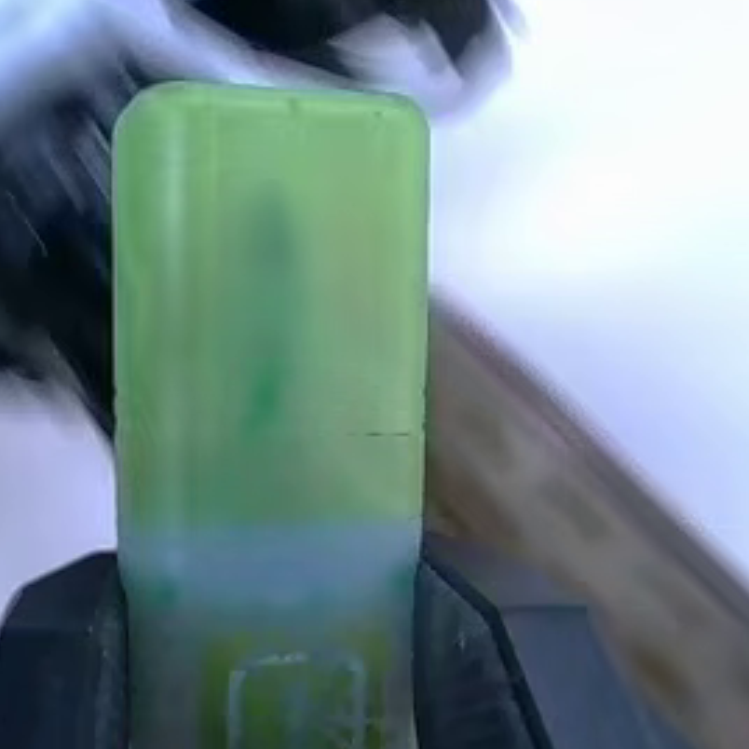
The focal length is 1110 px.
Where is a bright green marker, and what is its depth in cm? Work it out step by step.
Pixel: (269, 205)
Opposite edges: (132, 623), (409, 623)
Span in the image = 409 - 132 = 277 px
True span ≈ 2.3 cm
Depth = focal length · true span / span in the image = 1110 · 2.3 / 277 = 9.2 cm
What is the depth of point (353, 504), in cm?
9.0
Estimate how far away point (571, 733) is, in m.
0.065
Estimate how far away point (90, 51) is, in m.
0.163
